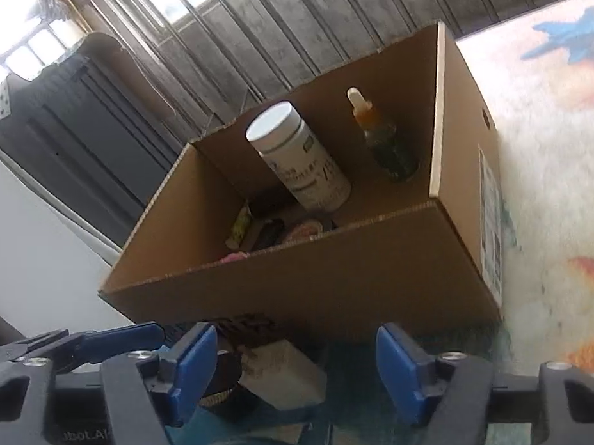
1. Camera's view: is rightward or leftward the way to push the dropper bottle at x=385, y=146 so it ends up touching the white bottle at x=286, y=143?
A: rightward B: leftward
B: leftward
2. From the camera's viewpoint, should the dropper bottle at x=385, y=146 be moved right or left to close the sideways gap to the white bottle at x=286, y=143?
A: right B: left
B: left
